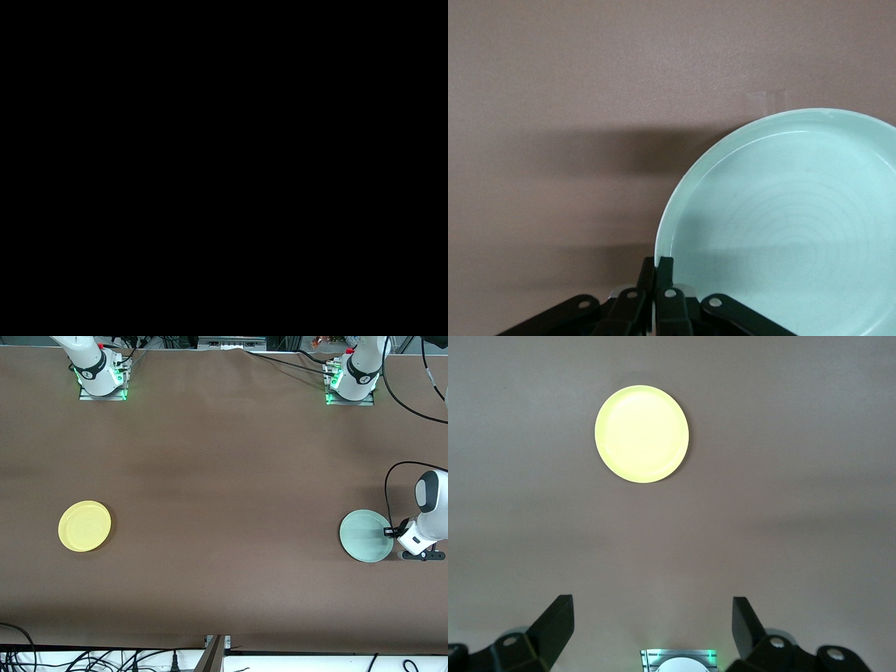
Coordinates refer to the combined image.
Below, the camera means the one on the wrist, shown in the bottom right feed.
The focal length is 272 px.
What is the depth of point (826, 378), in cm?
48.7
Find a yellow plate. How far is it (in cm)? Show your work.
Pixel: (642, 433)
Edges: (607, 399), (676, 468)
Size in pixels = sqrt((676 - 607)^2 + (468 - 399)^2) = 98 px
True size: about 18.7 cm
Depth = focal length * true size / size in pixels = 272 * 18.7 / 98 = 51.9 cm
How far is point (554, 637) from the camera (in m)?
0.125
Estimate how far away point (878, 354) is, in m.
0.470
